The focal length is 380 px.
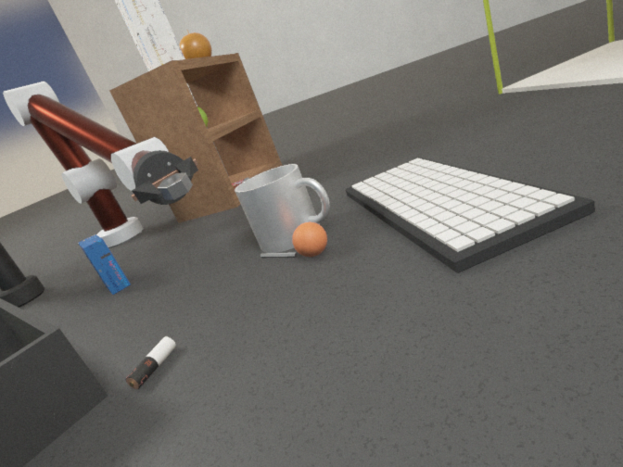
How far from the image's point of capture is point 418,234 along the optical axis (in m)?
0.37

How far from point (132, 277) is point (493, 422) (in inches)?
22.13

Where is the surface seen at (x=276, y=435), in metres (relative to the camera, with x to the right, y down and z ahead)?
(-0.021, 0.122, 0.232)

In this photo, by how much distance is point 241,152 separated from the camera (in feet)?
3.36

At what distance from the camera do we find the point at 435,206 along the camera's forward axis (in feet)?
1.34

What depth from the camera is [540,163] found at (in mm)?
457

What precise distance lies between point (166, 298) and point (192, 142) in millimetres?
372

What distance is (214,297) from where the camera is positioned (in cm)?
43.6

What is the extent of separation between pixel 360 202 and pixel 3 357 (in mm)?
506

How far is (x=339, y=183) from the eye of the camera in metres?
0.68

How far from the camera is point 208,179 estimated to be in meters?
0.77

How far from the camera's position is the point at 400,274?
0.34m

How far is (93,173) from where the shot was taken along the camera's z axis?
2.672ft

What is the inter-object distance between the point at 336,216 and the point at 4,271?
0.60m

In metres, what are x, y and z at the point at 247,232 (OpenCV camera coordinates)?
(-0.101, -0.002, 0.611)

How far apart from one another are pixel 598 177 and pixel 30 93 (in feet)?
3.28

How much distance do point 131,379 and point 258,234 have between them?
228mm

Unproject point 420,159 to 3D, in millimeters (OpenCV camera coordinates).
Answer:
(163, -111, 578)
